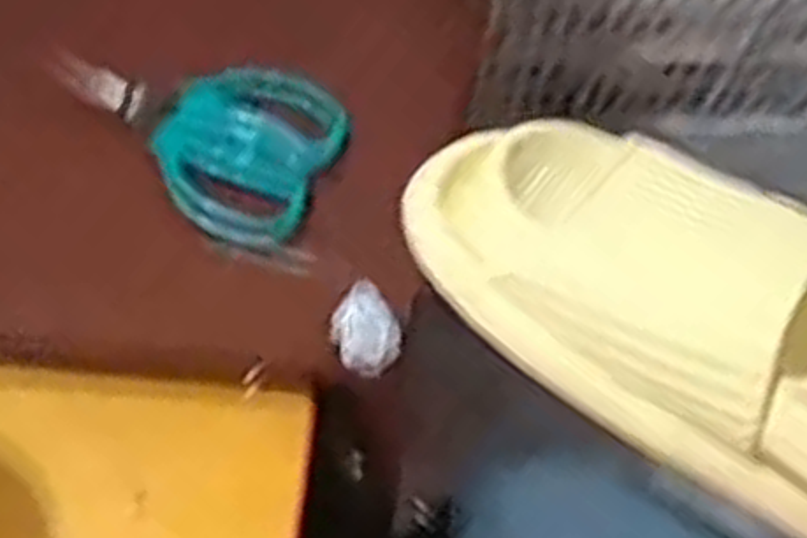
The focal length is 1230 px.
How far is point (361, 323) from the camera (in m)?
0.560
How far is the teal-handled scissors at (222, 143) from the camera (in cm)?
61.0
